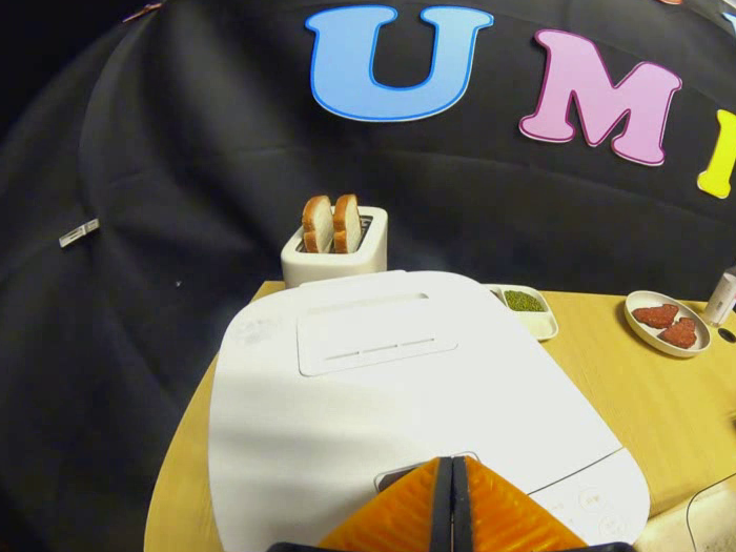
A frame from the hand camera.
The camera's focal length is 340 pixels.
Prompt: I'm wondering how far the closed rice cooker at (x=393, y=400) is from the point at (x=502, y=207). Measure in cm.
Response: Approximately 53.8 centimeters.

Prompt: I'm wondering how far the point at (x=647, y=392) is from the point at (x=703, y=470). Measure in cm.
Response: Approximately 17.4 centimeters.

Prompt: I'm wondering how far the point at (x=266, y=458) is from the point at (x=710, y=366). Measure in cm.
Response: Approximately 72.9 centimeters.

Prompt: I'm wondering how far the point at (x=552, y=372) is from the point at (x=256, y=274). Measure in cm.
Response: Approximately 63.7 centimeters.

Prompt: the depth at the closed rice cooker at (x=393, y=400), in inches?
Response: That's 7.0 inches.

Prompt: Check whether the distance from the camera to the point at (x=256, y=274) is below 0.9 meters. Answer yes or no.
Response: yes

